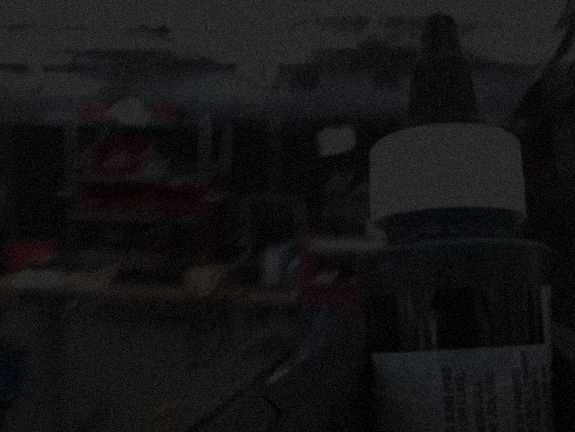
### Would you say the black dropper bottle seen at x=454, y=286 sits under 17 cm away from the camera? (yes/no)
Yes

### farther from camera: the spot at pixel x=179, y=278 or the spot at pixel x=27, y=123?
spot at pixel x=27, y=123

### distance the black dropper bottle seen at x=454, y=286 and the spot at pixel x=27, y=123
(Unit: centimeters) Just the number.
547

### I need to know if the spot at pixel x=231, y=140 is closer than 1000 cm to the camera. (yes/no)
Yes

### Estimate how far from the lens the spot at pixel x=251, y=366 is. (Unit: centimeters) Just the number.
321

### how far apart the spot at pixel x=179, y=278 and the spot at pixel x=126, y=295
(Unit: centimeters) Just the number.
19

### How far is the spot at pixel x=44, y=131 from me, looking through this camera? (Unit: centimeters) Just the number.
510

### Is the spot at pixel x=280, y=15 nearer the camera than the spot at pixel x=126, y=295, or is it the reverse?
spot at pixel x=126, y=295

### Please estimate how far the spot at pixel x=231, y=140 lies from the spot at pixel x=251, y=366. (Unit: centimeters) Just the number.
212

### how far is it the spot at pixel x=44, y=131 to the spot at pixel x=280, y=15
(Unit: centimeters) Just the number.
210

